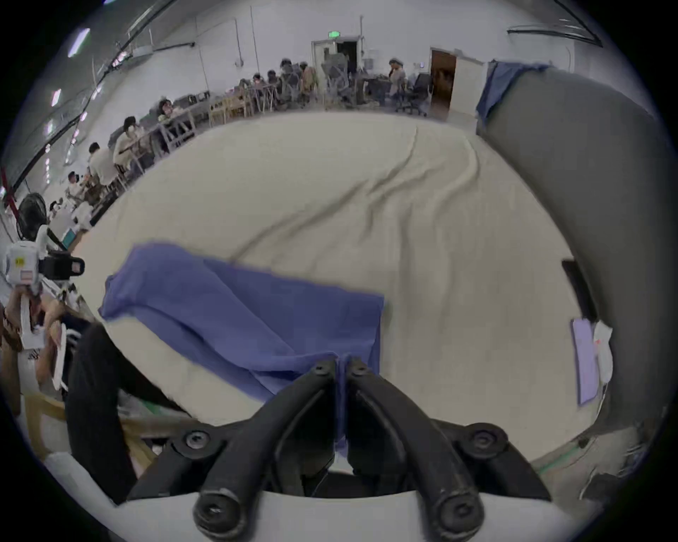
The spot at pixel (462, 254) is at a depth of 11.4 in.
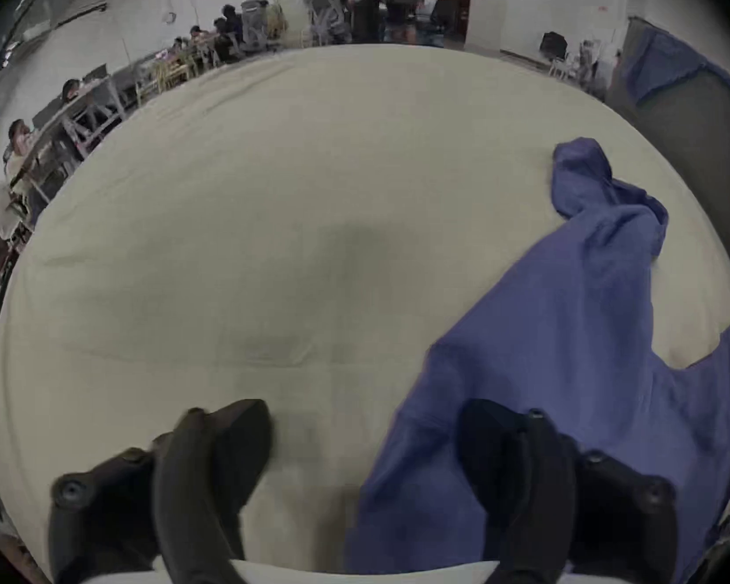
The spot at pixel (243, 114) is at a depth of 10.2 in.
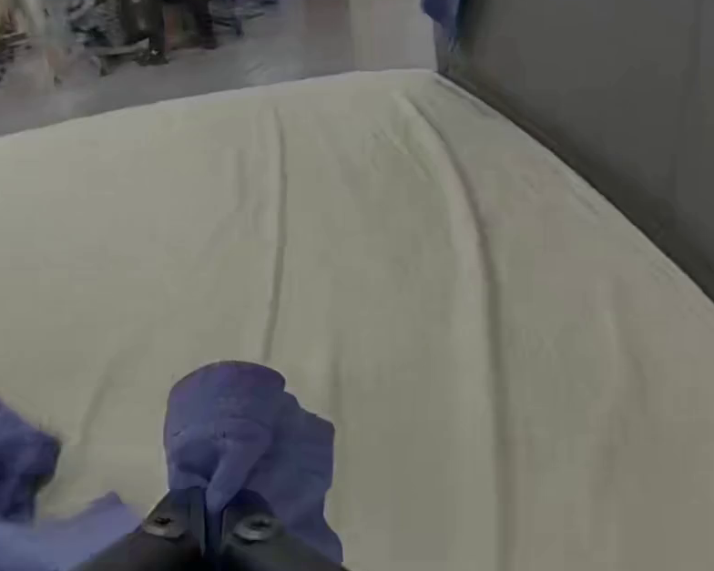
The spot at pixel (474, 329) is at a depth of 19.0 in.
